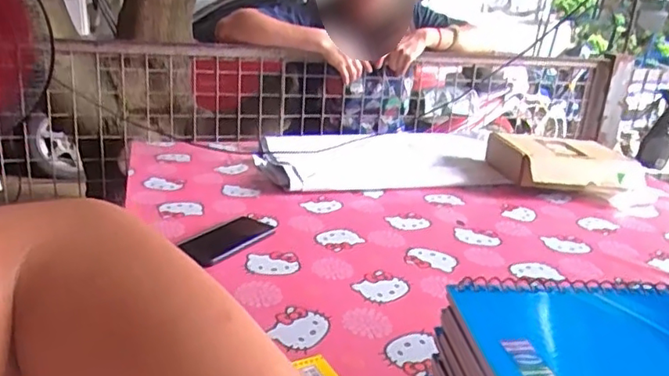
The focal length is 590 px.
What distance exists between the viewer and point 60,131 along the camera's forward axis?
143.1cm

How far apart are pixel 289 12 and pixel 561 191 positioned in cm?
83.8

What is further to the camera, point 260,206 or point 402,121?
point 402,121

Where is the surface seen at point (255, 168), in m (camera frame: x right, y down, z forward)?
(-0.174, -0.042, 1.298)

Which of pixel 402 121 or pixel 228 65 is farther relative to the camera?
pixel 402 121

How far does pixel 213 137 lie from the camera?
1.526 metres

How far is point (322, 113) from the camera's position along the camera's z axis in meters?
1.593

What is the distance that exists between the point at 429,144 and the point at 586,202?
16.22 inches

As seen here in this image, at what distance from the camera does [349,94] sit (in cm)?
160.0

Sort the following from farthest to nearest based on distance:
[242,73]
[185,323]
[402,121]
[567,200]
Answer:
1. [402,121]
2. [242,73]
3. [567,200]
4. [185,323]

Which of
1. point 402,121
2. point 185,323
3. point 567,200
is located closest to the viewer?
point 185,323

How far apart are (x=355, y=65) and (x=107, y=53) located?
60.5 centimetres

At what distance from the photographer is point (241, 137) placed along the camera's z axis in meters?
1.530

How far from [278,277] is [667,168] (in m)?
1.741

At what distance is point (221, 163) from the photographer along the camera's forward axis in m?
1.310

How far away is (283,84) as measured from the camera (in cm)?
154.1

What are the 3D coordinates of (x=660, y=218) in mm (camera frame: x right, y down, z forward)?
(679, 63, 1225)

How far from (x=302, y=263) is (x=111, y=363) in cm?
68.7

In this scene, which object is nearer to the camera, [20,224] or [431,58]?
[20,224]

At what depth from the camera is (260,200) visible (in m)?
1.115

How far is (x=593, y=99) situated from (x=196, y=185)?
1293 millimetres

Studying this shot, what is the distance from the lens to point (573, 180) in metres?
1.261

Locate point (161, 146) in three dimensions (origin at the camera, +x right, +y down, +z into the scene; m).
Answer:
(-0.407, -0.097, 1.389)
